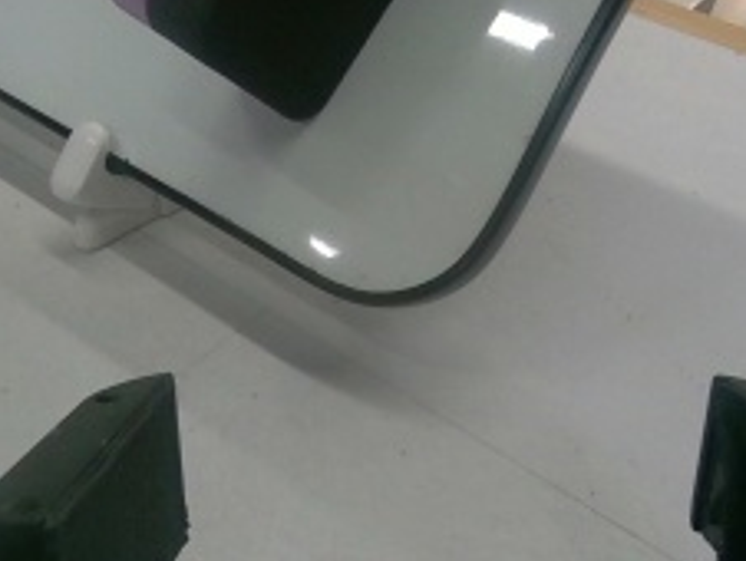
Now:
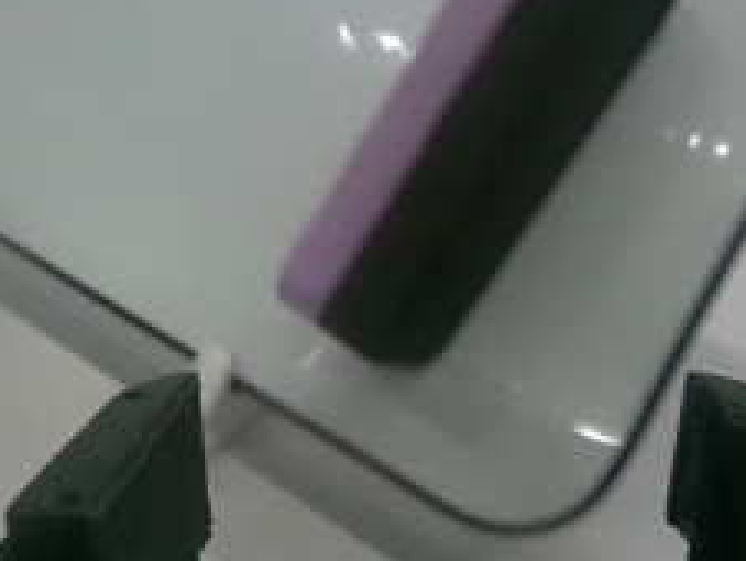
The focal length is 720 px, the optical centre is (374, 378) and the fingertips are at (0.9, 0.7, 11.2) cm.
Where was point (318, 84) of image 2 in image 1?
out of view
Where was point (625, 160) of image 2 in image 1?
out of view
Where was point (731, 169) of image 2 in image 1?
out of view
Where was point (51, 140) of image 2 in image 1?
out of view
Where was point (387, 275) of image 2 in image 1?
out of view
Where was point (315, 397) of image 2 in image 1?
[194, 170]
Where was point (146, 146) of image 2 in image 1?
out of view
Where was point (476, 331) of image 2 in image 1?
[360, 80]
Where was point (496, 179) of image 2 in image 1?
out of view
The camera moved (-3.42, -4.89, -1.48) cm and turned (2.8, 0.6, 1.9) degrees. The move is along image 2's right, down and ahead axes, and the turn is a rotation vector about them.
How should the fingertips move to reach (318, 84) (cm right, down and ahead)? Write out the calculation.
Match in image 1: out of view, so can't triangulate
Estimated depth ≈ 20.4 cm
Right of the camera = (x - centre x) · depth / focal length = (318 - 374) · 20.4 / 720 = -1.6 cm
Down from the camera = (y - centre y) · depth / focal length = (84 - 378) · 20.4 / 720 = -8.3 cm
From the fingertips = (right, down, depth) - fingertips = (-1.6, -8.3, 20.4) - (0.9, 0.7, 11.2) = (-2.5, -9.0, 9.2) cm
Between the fingers? no
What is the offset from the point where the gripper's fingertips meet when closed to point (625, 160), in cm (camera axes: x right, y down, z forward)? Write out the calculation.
Match in image 1: out of view, so can't triangulate
Estimated depth ≈ 17.3 cm
Right of the camera = (x - centre x) · depth / focal length = (625 - 374) · 17.3 / 720 = 6.0 cm
Down from the camera = (y - centre y) · depth / focal length = (160 - 378) · 17.3 / 720 = -5.2 cm
From the fingertips = (right, down, depth) - fingertips = (6.0, -5.2, 17.3) - (0.9, 0.7, 11.2) = (5.1, -5.9, 6.1) cm
Between the fingers? no
